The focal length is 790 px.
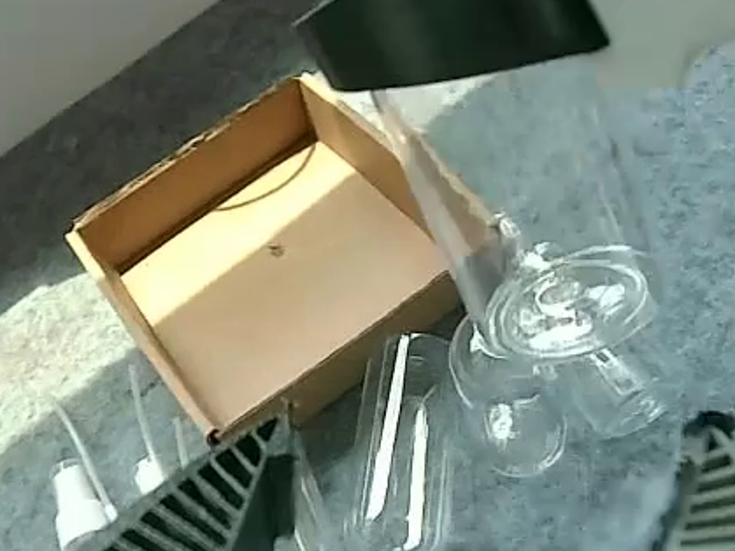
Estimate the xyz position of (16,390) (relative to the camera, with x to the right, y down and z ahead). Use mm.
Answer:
(-175, 57, 383)

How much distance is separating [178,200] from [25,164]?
0.379ft

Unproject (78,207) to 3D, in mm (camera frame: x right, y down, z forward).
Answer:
(-164, -38, 441)

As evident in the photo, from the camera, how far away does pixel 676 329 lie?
34.3 centimetres

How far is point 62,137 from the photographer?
0.473m

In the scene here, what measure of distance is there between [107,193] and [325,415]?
0.633 feet

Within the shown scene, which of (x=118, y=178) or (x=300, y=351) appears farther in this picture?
(x=118, y=178)

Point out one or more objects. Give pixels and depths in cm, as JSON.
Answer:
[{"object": "carpet", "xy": [499, 550], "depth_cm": 30.7}, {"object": "held bottle", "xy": [528, 225], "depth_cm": 38.3}, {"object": "box", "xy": [279, 250], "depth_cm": 40.0}]

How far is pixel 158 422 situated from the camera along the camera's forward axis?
1.181 feet

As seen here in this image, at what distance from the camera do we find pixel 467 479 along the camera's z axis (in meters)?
0.323

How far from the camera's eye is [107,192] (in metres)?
0.443

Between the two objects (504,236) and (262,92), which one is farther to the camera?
(262,92)

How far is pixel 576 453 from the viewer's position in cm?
32.2

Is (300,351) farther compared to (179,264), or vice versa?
(179,264)

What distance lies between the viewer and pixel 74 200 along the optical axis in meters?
0.444

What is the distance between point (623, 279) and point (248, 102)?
9.11 inches

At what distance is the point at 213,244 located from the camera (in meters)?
0.408

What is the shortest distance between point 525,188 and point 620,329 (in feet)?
0.284
